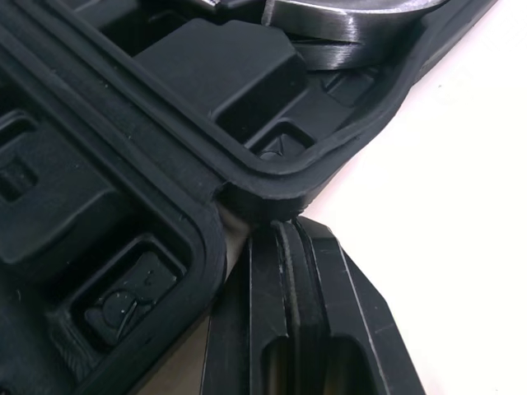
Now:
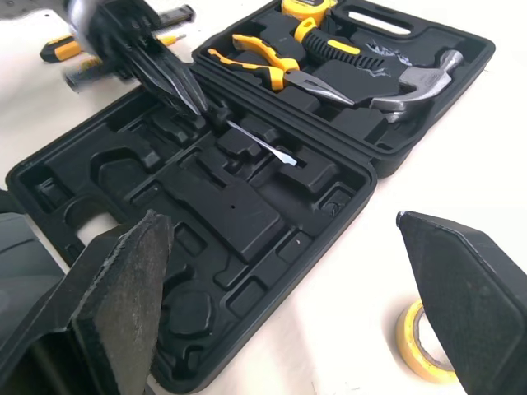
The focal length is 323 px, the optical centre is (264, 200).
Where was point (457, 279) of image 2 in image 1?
on the gripper
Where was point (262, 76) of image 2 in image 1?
out of view
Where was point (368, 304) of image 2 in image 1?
out of view
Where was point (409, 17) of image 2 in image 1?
out of view
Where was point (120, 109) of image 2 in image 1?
out of view
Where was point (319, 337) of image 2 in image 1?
out of view
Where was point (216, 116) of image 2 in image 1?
out of view
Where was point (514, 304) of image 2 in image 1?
on the gripper
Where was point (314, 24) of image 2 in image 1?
out of view
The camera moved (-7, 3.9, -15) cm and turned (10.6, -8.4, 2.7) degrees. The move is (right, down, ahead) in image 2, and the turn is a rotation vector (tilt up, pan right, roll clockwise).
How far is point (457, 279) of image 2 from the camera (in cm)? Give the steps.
Match in image 1: it moves with the camera, so can't triangulate
Depth by eye ≈ 7.2 cm
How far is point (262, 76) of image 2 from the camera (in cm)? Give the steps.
Match in image 1: out of view, so can't triangulate
Depth by eye ≈ 28.4 cm
